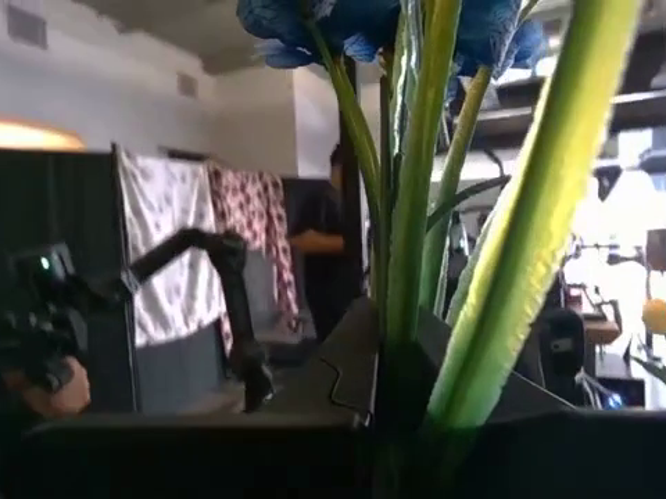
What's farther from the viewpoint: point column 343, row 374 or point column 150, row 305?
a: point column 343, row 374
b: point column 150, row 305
b
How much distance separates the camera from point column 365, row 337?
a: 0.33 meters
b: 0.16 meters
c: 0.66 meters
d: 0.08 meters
d
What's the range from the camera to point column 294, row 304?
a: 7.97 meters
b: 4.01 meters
b
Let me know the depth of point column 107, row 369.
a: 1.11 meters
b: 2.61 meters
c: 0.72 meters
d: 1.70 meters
b
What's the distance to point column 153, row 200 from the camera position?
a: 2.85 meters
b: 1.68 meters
a
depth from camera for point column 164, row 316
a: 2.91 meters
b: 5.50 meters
a
